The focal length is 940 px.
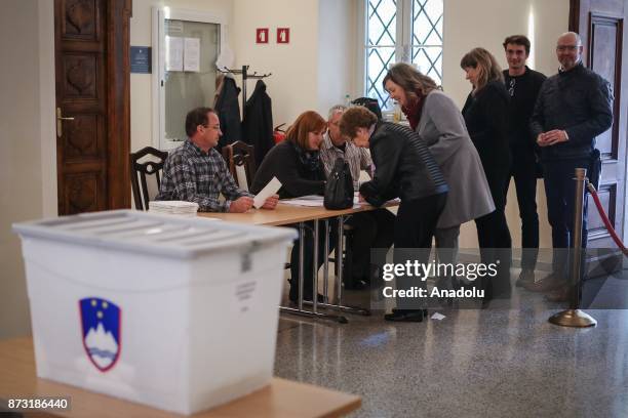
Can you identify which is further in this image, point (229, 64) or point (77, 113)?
point (229, 64)

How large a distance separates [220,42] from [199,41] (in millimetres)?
252

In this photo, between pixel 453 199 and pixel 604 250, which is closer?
pixel 453 199

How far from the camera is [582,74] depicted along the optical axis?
593cm

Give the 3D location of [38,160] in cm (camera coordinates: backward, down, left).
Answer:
(-395, -20, 116)

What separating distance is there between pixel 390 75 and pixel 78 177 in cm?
237

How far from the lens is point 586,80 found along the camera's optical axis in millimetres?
5918

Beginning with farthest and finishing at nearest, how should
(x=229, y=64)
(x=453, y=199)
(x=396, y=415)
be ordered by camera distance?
1. (x=229, y=64)
2. (x=453, y=199)
3. (x=396, y=415)

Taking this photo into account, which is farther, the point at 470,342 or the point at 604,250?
the point at 604,250

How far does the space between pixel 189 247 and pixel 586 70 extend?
190 inches

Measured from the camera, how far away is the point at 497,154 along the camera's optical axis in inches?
234

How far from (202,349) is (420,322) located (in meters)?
3.82

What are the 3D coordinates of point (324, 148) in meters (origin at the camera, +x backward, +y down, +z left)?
(-5.92, -0.38, -0.07)

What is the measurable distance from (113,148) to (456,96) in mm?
2628

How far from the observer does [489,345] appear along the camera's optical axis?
194 inches

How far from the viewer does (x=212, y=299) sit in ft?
5.56

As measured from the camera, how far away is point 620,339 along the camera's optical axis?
508 cm

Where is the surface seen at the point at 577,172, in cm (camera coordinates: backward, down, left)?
(-531, -21, -149)

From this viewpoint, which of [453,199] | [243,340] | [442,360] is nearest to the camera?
[243,340]

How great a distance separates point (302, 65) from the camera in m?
7.91

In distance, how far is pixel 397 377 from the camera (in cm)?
433

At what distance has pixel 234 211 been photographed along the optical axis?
4918 millimetres

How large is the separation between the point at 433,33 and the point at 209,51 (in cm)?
189
